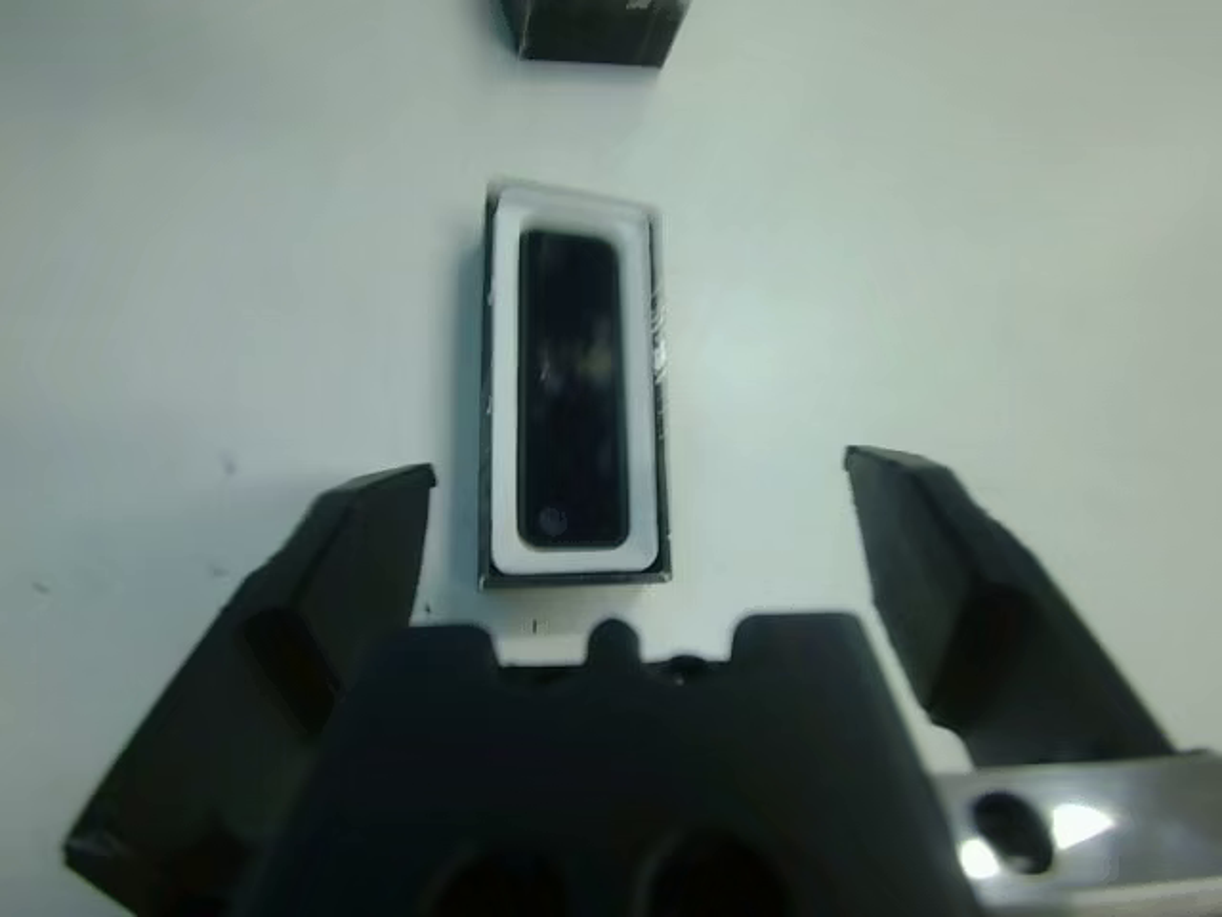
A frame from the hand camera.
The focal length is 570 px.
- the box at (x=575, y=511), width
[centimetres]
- Close to 4.7 centimetres.
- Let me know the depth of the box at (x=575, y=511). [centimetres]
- That's 14.1 centimetres.
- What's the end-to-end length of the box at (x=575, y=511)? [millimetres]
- About 105 millimetres.
